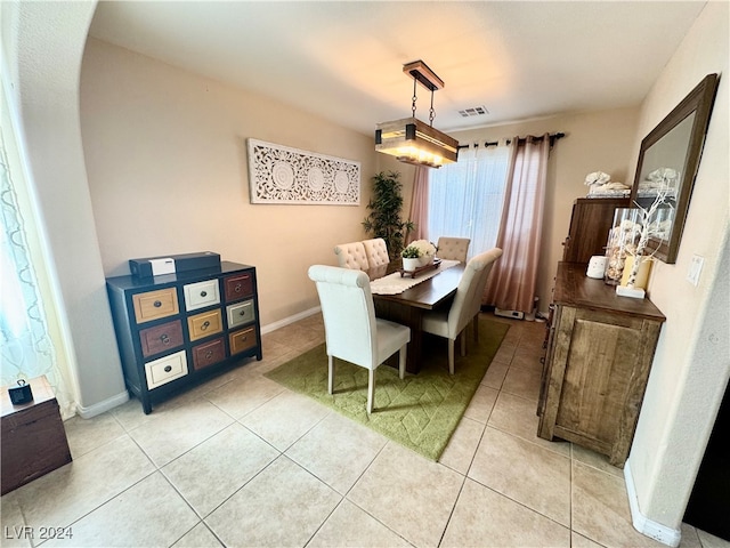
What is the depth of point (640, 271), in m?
1.708
